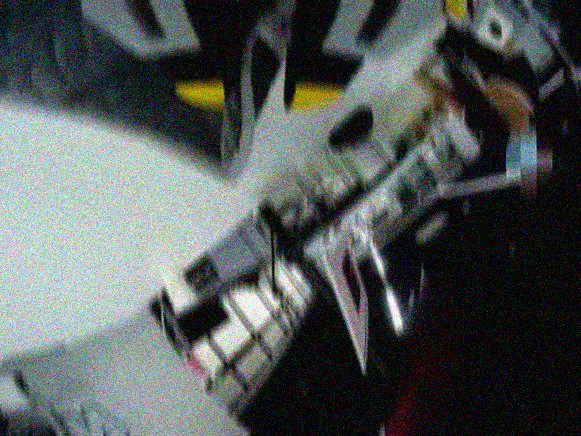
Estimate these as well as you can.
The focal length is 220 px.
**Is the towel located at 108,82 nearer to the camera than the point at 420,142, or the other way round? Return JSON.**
{"value": "towel located at 108,82"}

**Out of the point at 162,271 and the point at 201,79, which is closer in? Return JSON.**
{"value": "point at 201,79"}

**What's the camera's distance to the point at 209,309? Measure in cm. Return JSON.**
{"value_cm": 303}

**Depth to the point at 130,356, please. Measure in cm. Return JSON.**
{"value_cm": 141}

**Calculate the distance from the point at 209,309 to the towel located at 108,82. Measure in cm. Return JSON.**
{"value_cm": 350}

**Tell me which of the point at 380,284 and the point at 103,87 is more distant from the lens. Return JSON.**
{"value": "point at 380,284"}

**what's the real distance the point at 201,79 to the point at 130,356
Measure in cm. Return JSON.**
{"value_cm": 242}

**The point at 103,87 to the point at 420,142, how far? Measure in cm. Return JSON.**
{"value_cm": 36}

